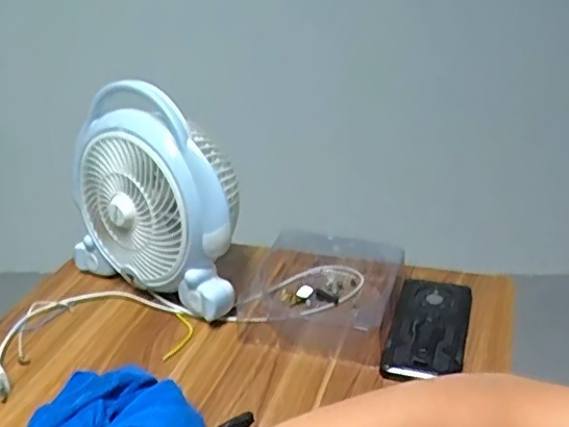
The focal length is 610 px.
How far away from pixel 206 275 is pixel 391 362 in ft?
0.77

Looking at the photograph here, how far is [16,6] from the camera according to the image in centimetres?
169.1

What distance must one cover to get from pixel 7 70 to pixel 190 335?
56.18 inches

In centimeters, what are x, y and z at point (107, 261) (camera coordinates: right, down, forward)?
(-23.4, 6.4, 80.7)

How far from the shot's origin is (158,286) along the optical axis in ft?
2.45

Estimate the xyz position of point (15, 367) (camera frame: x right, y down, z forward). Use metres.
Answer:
(-0.299, 0.171, 0.675)

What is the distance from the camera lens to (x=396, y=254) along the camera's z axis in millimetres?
761

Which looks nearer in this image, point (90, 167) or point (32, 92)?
point (90, 167)

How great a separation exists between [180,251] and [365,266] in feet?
0.80

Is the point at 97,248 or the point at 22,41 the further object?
the point at 22,41

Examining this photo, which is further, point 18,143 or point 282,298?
point 18,143

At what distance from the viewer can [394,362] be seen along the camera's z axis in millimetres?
622

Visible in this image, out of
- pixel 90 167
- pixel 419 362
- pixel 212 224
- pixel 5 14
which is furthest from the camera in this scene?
pixel 5 14

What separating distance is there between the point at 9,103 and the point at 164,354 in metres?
1.46

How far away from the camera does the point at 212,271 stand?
715 millimetres

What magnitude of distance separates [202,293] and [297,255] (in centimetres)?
17.5

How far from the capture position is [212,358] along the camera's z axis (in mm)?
674

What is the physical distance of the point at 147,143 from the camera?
0.69 metres

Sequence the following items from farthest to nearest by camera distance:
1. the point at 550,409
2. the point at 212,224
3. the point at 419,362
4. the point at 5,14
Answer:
the point at 5,14
the point at 212,224
the point at 419,362
the point at 550,409

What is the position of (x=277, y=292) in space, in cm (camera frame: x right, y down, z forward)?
(-0.8, 9.7, 75.1)

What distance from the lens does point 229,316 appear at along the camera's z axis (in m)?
0.72

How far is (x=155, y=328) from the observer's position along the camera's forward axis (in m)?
0.74

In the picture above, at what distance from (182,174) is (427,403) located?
43.3 cm
